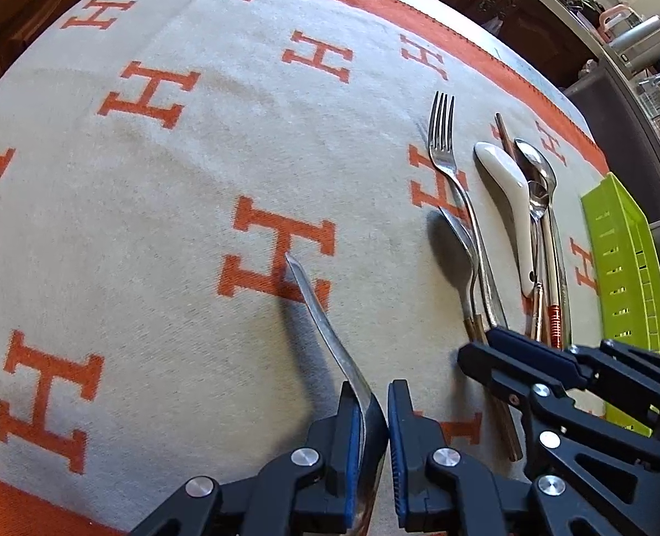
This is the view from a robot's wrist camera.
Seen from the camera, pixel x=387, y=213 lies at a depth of 17 centimeters.
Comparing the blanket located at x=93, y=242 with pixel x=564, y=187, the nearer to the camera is the blanket located at x=93, y=242.
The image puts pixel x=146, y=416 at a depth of 10 centimeters.
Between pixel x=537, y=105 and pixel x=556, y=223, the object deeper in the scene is pixel x=537, y=105.
